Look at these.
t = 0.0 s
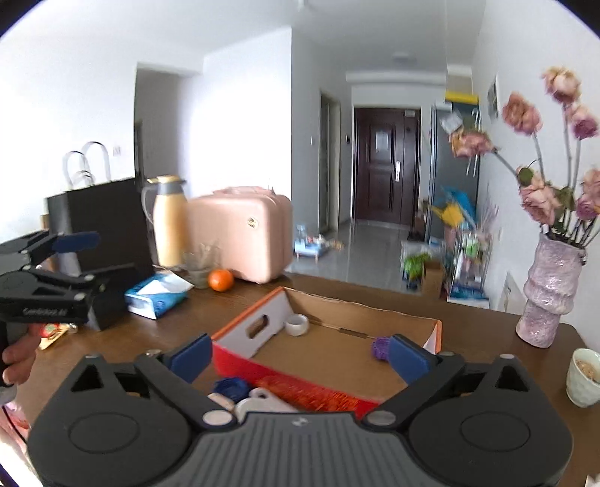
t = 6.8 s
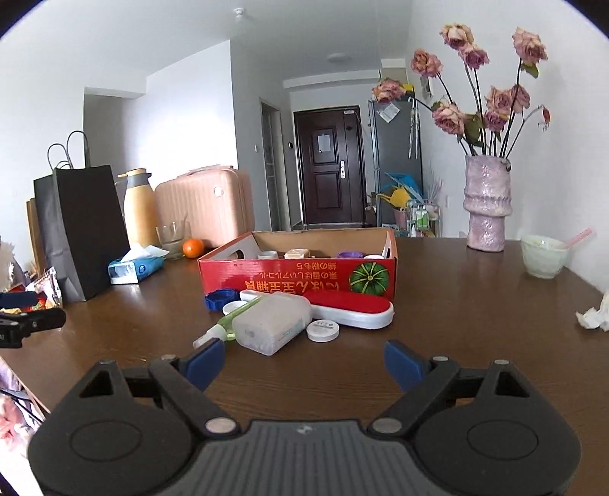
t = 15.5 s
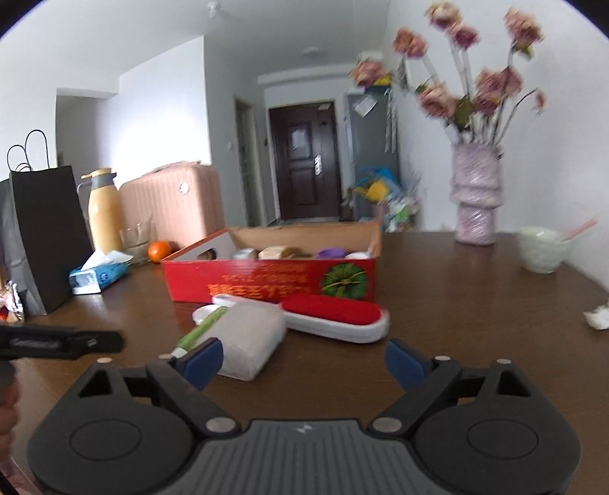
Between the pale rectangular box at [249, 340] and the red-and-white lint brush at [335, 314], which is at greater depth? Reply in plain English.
Of the two, the pale rectangular box at [249, 340] and the red-and-white lint brush at [335, 314], the farther is the red-and-white lint brush.

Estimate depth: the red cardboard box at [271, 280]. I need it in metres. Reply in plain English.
Looking through the camera, the red cardboard box at [271, 280] is about 0.371 metres away.

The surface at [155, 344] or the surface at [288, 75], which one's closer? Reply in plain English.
In this photo, of the surface at [288, 75] and the surface at [155, 344], the one closer to the camera is the surface at [155, 344].

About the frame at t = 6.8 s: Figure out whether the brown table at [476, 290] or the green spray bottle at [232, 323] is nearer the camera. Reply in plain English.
Weighing the green spray bottle at [232, 323] against the brown table at [476, 290] for camera distance, the nearer is the green spray bottle.

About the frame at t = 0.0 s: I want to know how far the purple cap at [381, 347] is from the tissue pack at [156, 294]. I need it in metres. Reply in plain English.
distance from the purple cap at [381, 347] to the tissue pack at [156, 294] is roughly 0.495 metres

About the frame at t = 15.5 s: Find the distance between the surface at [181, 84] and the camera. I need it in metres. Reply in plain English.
The surface at [181, 84] appears at a camera distance of 2.391 metres.

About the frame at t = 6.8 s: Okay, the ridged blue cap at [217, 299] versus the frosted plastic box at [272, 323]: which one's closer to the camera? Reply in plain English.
Between the ridged blue cap at [217, 299] and the frosted plastic box at [272, 323], the lens is nearest to the frosted plastic box.

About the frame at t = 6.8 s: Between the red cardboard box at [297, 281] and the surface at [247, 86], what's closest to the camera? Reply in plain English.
Of the red cardboard box at [297, 281] and the surface at [247, 86], the camera is closer to the red cardboard box at [297, 281].

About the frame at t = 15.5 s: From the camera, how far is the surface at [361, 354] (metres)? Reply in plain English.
The camera is separated from the surface at [361, 354] by 0.276 metres.

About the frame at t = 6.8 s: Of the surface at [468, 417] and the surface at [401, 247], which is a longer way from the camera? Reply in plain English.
Given the surface at [468, 417] and the surface at [401, 247], the farther one from the lens is the surface at [401, 247].

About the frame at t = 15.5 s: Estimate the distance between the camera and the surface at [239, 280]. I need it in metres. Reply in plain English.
The scene depth at the surface at [239, 280] is 0.383 metres.

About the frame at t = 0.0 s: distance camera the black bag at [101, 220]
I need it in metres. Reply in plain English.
The distance between the lens and the black bag at [101, 220] is 0.521 metres.

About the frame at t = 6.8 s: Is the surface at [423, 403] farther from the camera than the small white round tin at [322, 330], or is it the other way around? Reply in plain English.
Between the surface at [423, 403] and the small white round tin at [322, 330], the more distant from the lens is the small white round tin at [322, 330].

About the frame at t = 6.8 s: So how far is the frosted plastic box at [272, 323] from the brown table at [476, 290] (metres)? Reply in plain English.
From the frosted plastic box at [272, 323] to the brown table at [476, 290] it is 0.341 metres.

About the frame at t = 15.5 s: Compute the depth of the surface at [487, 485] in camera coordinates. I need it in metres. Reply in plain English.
The surface at [487, 485] lies at roughly 0.033 metres from the camera.

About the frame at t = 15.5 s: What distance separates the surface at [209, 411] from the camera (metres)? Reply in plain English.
The z-distance from the camera to the surface at [209, 411] is 0.061 metres.

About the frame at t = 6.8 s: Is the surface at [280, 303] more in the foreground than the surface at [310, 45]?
Yes

